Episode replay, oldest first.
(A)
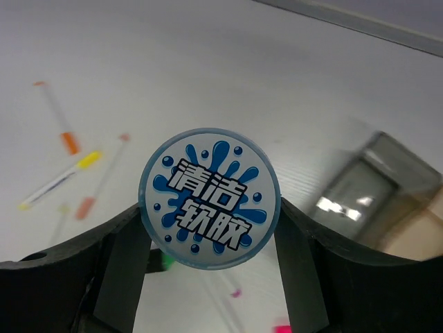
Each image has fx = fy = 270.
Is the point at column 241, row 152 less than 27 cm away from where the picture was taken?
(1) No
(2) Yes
(2) Yes
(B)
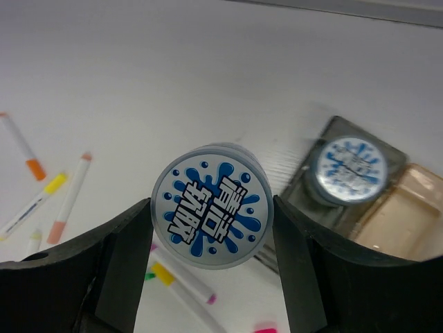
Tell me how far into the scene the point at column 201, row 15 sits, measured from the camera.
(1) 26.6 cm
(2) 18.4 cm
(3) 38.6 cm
(3) 38.6 cm
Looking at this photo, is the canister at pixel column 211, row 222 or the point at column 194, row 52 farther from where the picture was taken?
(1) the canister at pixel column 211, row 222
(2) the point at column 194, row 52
(2) the point at column 194, row 52
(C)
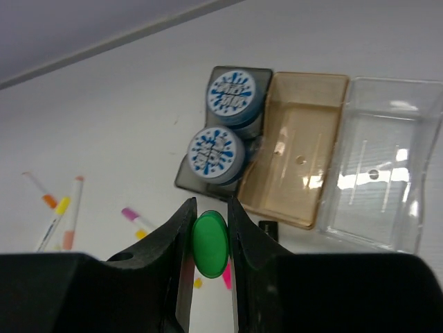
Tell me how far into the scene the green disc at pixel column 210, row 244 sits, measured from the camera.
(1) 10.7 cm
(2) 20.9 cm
(1) 10.7 cm
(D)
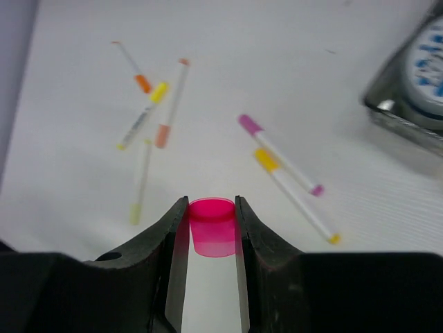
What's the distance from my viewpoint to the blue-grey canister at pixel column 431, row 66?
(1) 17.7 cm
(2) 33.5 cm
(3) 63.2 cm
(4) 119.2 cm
(1) 17.7 cm
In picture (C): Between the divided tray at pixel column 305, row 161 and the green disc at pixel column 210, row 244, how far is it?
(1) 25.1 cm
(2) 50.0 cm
(1) 25.1 cm
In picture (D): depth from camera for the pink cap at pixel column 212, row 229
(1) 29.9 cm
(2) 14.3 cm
(2) 14.3 cm
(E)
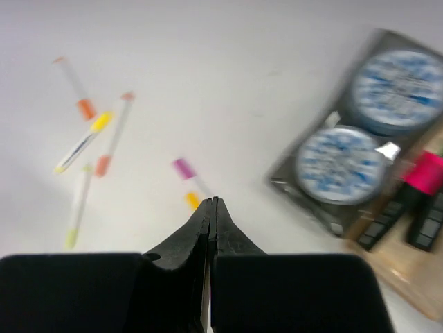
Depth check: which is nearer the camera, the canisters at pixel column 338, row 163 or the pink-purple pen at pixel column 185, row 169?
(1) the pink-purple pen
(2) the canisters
(2) the canisters
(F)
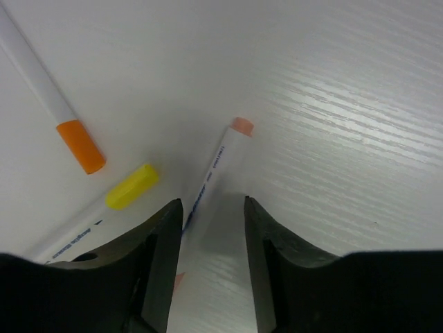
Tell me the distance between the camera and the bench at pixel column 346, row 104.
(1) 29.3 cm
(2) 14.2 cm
(2) 14.2 cm
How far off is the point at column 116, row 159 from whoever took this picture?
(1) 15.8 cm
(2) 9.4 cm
(1) 15.8 cm
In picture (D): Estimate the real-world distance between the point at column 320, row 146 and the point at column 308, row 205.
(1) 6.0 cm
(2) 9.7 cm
(1) 6.0 cm
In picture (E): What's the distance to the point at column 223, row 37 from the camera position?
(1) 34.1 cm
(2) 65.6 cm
(1) 34.1 cm
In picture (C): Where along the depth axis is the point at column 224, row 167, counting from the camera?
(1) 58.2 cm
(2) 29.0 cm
(2) 29.0 cm
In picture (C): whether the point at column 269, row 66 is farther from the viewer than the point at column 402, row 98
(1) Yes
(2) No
(1) Yes
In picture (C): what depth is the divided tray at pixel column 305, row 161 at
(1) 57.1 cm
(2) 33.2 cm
(2) 33.2 cm
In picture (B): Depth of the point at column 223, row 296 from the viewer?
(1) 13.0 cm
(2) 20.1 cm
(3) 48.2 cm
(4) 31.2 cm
(4) 31.2 cm
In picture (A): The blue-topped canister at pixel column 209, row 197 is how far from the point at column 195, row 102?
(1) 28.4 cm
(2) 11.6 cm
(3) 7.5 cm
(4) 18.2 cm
(1) 28.4 cm
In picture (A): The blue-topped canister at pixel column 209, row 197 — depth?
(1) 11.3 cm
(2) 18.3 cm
(1) 11.3 cm
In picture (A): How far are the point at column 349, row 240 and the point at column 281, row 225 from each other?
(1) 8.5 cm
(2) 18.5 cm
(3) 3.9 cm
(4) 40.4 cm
(3) 3.9 cm
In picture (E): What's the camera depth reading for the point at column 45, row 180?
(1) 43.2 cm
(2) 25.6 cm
(1) 43.2 cm
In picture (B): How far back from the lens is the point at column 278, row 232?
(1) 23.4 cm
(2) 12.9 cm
(2) 12.9 cm
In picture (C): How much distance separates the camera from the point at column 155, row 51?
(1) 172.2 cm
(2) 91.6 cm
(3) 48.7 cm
(3) 48.7 cm
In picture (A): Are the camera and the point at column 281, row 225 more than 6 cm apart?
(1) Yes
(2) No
(1) Yes
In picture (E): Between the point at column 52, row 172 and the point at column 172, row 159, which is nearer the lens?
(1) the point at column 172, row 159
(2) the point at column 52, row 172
(1) the point at column 172, row 159
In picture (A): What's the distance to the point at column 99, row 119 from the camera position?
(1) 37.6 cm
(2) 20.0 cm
(1) 37.6 cm
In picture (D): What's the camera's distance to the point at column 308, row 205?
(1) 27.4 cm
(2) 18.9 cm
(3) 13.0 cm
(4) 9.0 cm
(1) 27.4 cm
